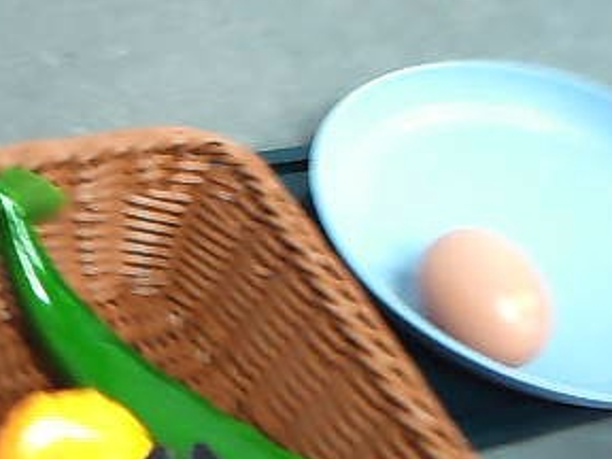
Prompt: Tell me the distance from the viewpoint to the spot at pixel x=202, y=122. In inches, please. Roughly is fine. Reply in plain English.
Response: The distance from the camera to the spot at pixel x=202, y=122 is 18 inches.

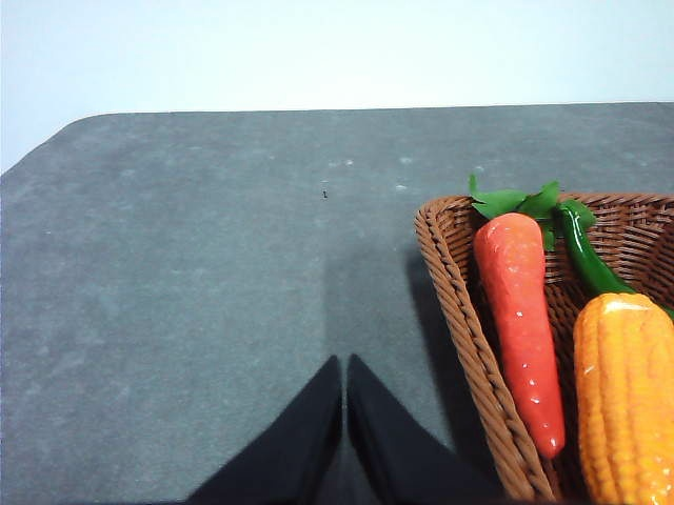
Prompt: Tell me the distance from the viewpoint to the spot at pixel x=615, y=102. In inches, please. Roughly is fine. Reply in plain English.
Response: The distance from the camera to the spot at pixel x=615, y=102 is 29 inches.

